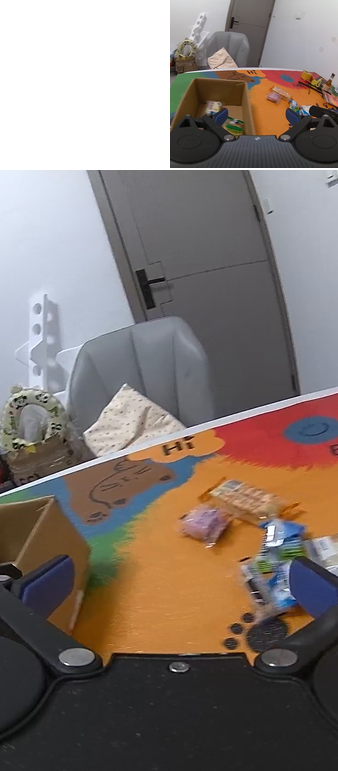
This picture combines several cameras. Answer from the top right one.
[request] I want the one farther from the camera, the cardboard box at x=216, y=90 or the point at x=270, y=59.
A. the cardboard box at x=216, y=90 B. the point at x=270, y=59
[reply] B
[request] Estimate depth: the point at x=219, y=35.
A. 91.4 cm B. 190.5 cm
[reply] A
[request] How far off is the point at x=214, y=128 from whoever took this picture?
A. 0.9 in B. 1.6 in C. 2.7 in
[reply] C
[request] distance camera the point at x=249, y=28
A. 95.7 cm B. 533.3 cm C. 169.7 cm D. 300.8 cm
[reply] C
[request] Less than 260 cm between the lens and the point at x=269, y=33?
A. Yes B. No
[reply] A
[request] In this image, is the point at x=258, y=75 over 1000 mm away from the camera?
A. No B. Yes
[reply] A
